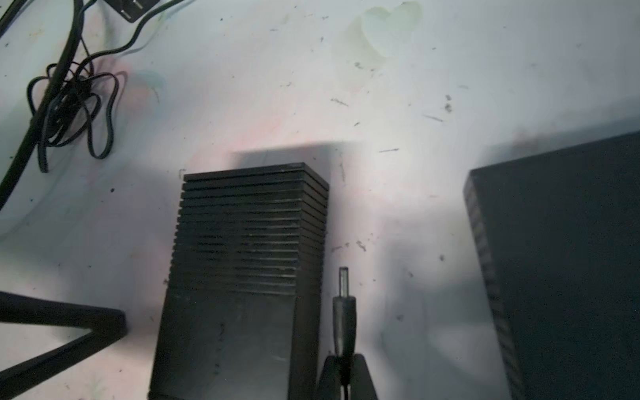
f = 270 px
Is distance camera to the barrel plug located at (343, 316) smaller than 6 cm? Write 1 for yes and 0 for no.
0
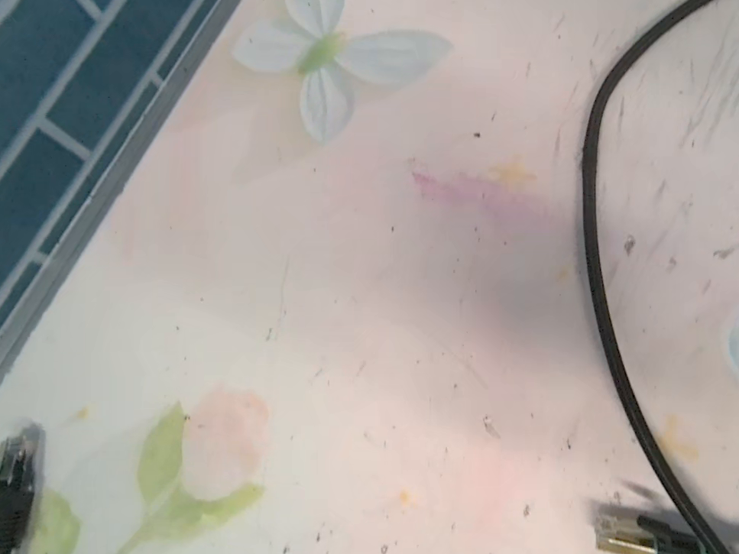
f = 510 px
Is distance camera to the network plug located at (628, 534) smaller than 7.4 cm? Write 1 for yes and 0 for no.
0
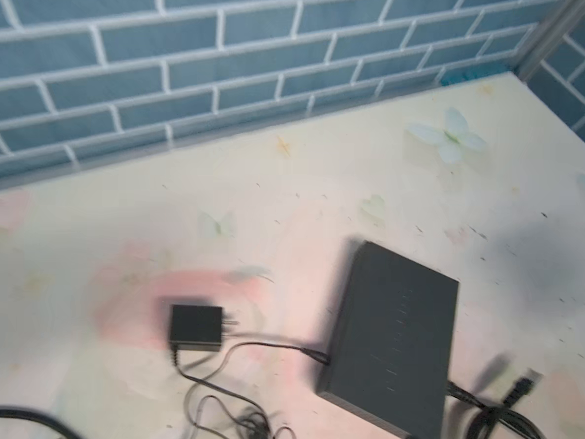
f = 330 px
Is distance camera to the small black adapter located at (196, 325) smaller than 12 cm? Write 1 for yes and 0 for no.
0
